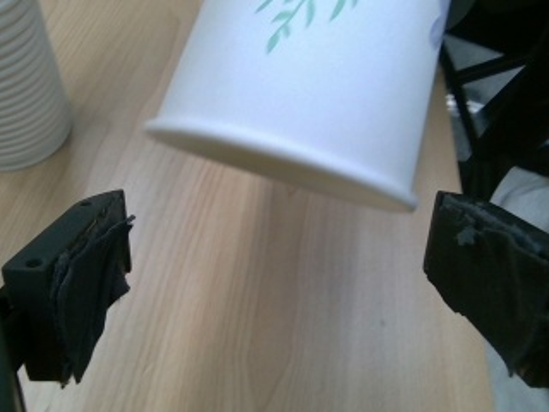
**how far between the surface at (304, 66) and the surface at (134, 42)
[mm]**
264 millimeters

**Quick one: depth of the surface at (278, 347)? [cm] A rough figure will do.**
19 centimeters

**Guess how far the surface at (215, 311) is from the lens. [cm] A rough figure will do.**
19 centimeters

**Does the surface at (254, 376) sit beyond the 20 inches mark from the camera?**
no

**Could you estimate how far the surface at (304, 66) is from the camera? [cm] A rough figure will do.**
7 centimeters

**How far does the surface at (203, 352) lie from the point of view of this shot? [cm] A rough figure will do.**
18 centimeters

